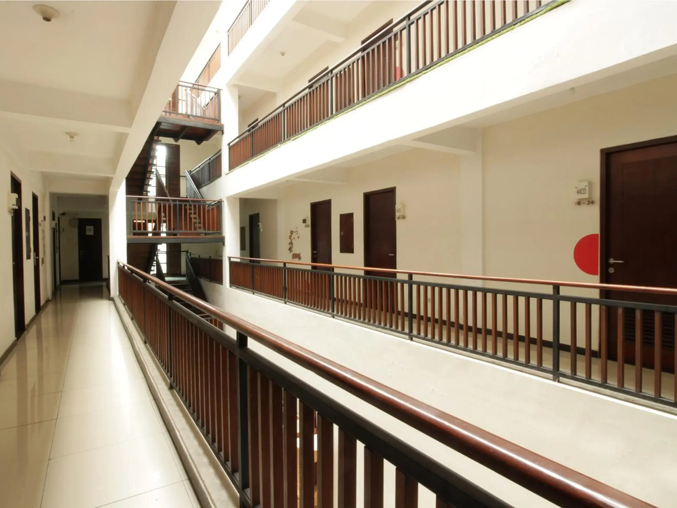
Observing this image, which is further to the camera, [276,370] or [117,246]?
[117,246]

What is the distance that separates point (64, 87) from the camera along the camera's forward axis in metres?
3.27

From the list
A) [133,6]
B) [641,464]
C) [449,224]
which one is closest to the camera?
[133,6]

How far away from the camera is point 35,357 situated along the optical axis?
375cm

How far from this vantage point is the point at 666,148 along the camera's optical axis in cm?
360

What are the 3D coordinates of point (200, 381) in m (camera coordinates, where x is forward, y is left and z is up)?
(2.01, 0.78, -0.72)

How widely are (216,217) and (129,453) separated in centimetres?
765

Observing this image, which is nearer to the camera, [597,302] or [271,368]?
[271,368]

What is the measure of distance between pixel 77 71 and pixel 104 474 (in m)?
3.03

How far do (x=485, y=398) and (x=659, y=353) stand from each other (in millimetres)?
1435

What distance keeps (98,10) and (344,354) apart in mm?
4444

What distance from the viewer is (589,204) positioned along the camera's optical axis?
4.12 metres

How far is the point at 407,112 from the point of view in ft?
13.1

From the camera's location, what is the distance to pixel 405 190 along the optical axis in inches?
252

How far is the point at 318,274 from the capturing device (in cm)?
573

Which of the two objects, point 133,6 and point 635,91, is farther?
point 635,91

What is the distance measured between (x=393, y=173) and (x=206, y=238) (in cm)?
481

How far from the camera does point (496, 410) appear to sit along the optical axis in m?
3.41

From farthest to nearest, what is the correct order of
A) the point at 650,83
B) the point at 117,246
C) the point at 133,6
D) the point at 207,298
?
the point at 207,298 → the point at 117,246 → the point at 650,83 → the point at 133,6

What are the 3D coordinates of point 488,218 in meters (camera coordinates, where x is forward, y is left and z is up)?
(5.12, -2.12, 0.50)

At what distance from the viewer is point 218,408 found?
1757 millimetres

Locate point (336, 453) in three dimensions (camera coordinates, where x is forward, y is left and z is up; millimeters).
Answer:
(4449, 31, -2461)

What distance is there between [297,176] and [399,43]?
2810mm
